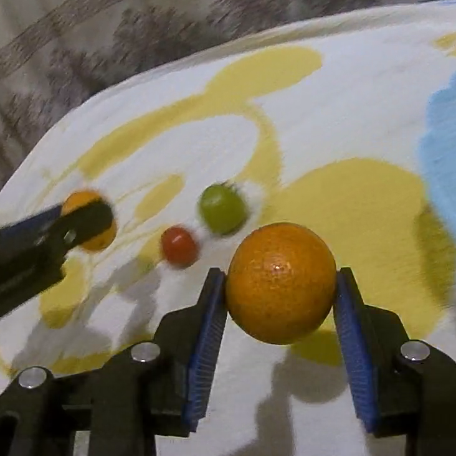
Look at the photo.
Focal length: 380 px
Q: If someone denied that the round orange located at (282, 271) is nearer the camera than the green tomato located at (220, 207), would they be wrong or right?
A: Wrong.
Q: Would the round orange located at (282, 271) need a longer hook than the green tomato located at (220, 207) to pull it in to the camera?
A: No.
